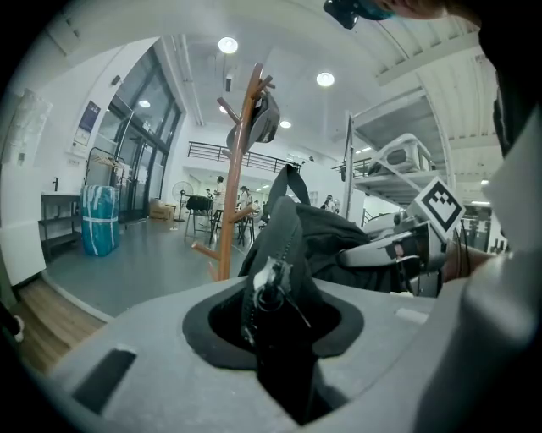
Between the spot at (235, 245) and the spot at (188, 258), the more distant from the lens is the spot at (235, 245).
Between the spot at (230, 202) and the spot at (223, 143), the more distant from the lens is the spot at (223, 143).
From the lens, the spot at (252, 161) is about 5.83 m away.
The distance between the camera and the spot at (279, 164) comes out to 5.93 m.
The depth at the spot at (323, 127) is 5.00 m.
